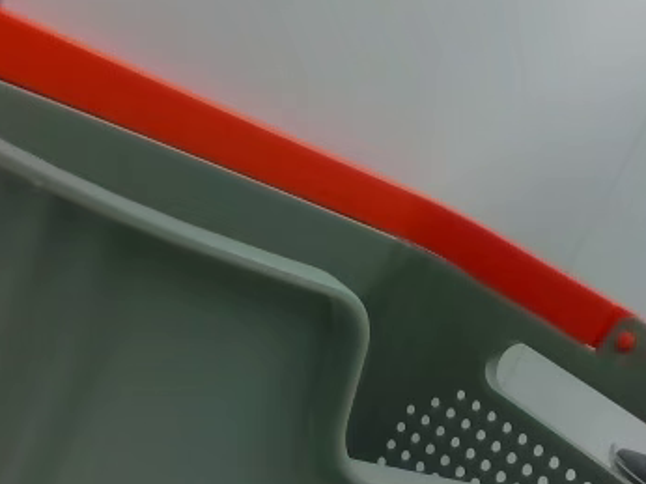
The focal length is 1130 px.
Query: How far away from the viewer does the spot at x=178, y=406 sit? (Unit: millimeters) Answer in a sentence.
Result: The spot at x=178, y=406 is at a depth of 205 mm.
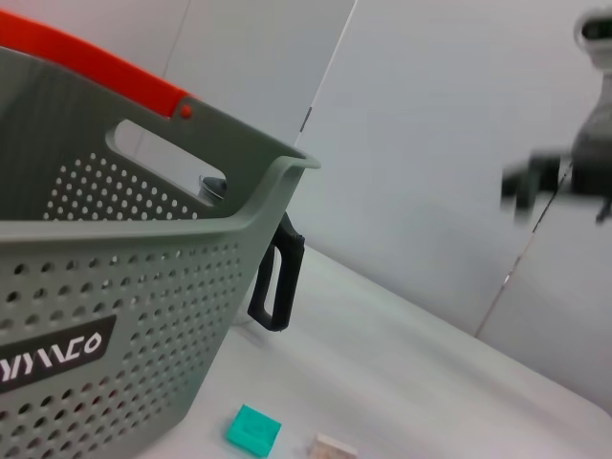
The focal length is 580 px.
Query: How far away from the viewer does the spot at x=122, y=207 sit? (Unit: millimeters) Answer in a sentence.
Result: The spot at x=122, y=207 is at a depth of 435 mm.
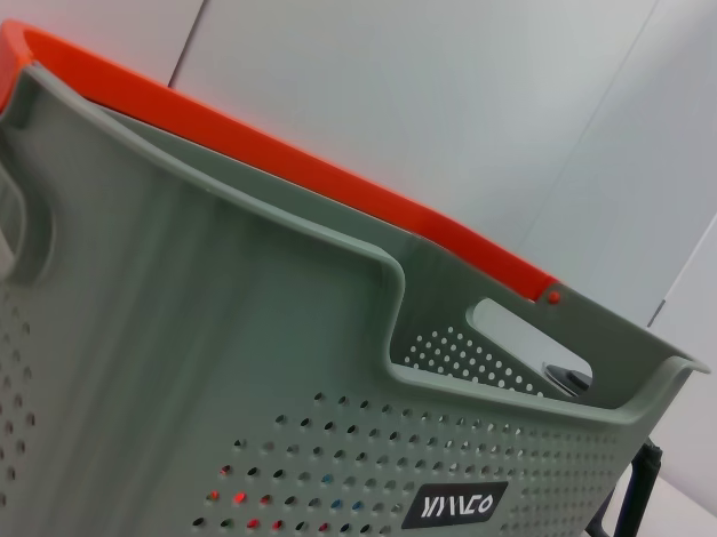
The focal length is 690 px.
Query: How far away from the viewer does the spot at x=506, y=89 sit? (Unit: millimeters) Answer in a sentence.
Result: The spot at x=506, y=89 is at a depth of 575 mm.
